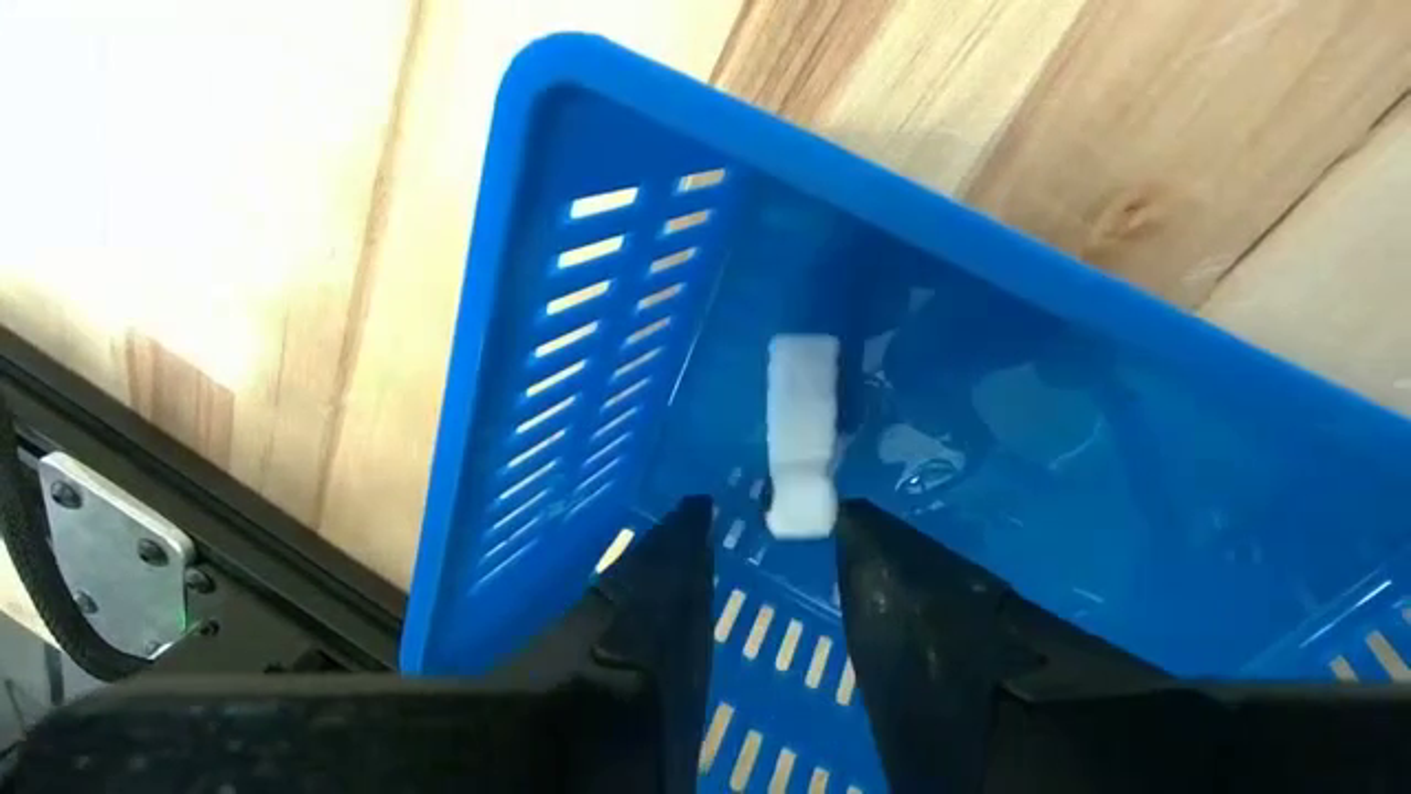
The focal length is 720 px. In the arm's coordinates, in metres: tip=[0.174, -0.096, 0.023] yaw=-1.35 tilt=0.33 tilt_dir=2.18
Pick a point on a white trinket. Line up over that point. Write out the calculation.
White trinket: at (799, 433)
Going straight down, the gripper lands at: (802, 466)
Gap right in the image ≈ -0.001 m
Gap up in the image ≈ 0.005 m
Image right, in the arm's axes = (cos(yaw), sin(yaw)) = (cos(-1.35), sin(-1.35)) = (0.219, -0.976)
Image up, in the arm's axes = (-sin(yaw), cos(yaw)) = (0.976, 0.219)
Move = gap right × image right + gap up × image up = -0.001 × (0.219, -0.976) + 0.005 × (0.976, 0.219) = (0.005, 0.002) m
Goal = tip + move = (0.174, -0.096) + (0.005, 0.002) = (0.179, -0.094) m
Distance to move = √(0.005² + 0.002²) = 0.005 m
Lined up already (within 0.02 m)? 0.005 < 0.02, so yes
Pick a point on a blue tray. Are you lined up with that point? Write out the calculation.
Blue tray: at (596, 287)
Going straight down, the gripper lands at: (802, 466)
Gap right in the image ≈ -0.029 m
Gap up in the image ≈ 0.035 m
Image right, in the arm's axes = (cos(yaw), sin(yaw)) = (cos(-1.35), sin(-1.35)) = (0.219, -0.976)
Image up, in the arm's axes = (-sin(yaw), cos(yaw)) = (0.976, 0.219)
Move = gap right × image right + gap up × image up = -0.029 × (0.219, -0.976) + 0.035 × (0.976, 0.219) = (0.028, 0.036) m
Goal = tip + move = (0.174, -0.096) + (0.028, 0.036) = (0.202, -0.060) m
Distance to move = √(0.028² + 0.036²) = 0.046 m
Lined up (within 0.02 m)? 0.046 ≥ 0.02, so no
